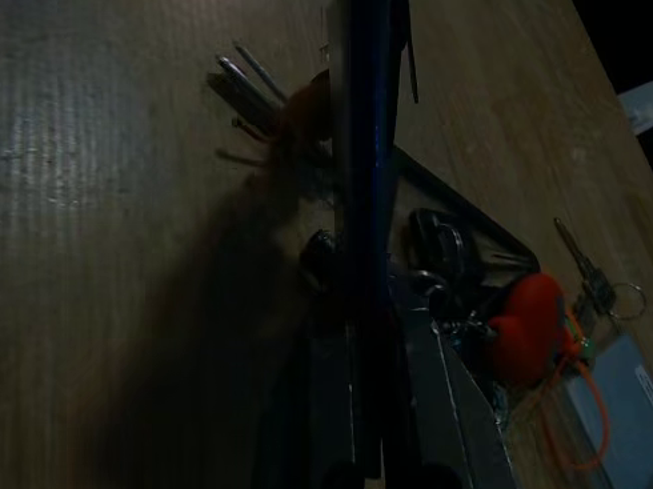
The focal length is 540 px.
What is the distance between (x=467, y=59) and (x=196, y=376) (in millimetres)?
249

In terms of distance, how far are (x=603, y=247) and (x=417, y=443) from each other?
294mm

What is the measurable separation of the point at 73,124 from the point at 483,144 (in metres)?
0.202

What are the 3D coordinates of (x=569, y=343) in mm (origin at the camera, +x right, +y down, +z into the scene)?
(103, 42, 226)

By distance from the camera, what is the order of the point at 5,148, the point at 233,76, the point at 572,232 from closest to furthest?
the point at 5,148
the point at 233,76
the point at 572,232

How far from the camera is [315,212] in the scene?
0.631 feet

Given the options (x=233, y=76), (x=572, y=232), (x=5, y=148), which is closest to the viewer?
(x=5, y=148)

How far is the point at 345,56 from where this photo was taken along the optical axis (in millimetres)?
89

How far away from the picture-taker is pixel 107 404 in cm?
12.8

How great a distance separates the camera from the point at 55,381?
12.3 cm

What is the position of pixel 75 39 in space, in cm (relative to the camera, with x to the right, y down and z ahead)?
(-7.8, -6.4, 16.2)

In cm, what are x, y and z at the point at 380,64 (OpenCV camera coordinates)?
(0.9, -3.0, 8.7)

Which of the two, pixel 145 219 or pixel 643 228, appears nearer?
pixel 145 219

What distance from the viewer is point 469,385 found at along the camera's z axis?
0.252 feet

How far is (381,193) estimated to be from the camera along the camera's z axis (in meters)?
0.089

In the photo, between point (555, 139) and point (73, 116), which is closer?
point (73, 116)

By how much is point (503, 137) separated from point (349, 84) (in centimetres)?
23.0

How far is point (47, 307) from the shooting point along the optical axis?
128mm

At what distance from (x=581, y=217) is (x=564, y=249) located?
42 mm

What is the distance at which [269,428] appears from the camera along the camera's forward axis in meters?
0.074

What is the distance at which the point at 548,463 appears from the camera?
0.687ft

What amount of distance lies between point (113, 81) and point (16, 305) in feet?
0.252
